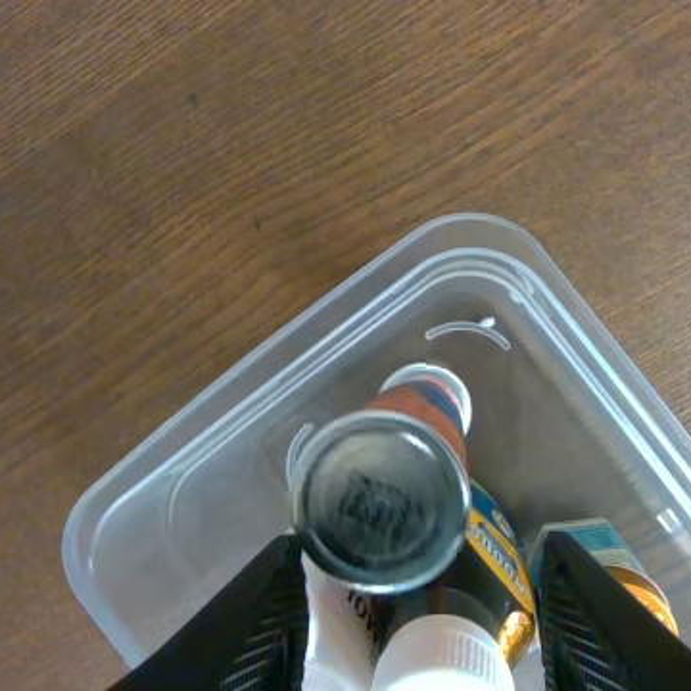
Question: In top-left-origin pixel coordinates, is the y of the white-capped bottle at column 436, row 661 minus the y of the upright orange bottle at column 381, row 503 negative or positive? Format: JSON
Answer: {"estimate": "positive"}

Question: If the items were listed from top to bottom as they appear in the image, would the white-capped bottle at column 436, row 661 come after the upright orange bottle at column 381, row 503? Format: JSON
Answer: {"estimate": "yes"}

